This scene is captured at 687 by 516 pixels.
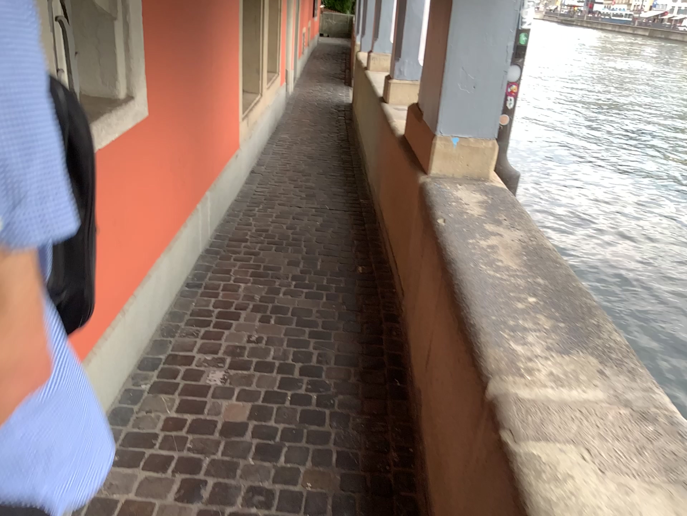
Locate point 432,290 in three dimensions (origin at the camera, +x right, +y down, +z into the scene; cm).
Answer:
(33, 11, 201)

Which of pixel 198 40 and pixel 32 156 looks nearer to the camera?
pixel 32 156

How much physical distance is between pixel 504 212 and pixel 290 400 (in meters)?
1.12

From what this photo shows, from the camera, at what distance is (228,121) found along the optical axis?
12.8 ft

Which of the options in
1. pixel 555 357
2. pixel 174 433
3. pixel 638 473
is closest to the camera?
pixel 638 473

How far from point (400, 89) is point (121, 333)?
2999 mm

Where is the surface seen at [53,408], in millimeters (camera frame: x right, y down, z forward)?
(-282, 149, 567)

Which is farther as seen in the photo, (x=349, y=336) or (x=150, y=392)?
(x=349, y=336)

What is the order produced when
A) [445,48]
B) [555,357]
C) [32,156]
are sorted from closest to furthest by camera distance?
[32,156] → [555,357] → [445,48]

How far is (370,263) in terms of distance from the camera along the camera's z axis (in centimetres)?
337

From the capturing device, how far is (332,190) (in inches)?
181

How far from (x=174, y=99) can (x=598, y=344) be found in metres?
2.08

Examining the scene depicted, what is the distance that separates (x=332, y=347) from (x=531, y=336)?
1212 millimetres

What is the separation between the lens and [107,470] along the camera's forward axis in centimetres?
69

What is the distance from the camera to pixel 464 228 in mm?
2090

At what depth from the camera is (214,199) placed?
3.63 metres

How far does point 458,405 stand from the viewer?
55.4 inches

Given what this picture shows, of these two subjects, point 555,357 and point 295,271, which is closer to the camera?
point 555,357

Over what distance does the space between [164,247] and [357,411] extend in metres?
1.17

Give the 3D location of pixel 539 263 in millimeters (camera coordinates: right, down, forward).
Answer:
(657, 16, 1861)

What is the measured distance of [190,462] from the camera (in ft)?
5.98

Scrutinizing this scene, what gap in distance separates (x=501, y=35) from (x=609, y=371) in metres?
1.67

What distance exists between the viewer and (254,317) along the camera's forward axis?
2686 millimetres
